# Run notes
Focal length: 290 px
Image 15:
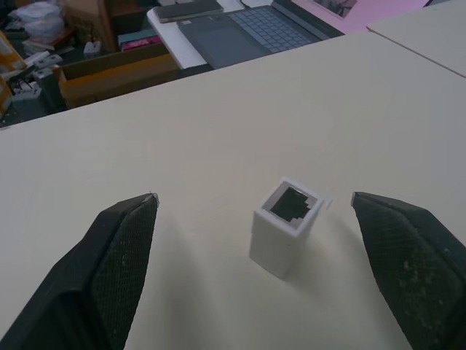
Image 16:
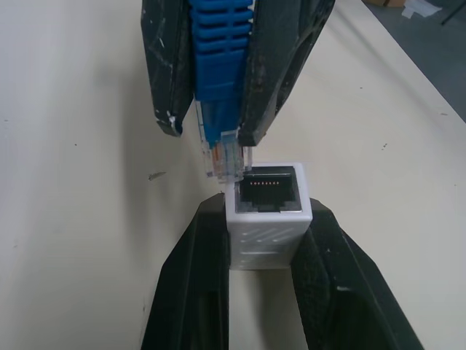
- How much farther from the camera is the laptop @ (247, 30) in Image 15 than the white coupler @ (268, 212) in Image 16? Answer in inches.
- 17.9in
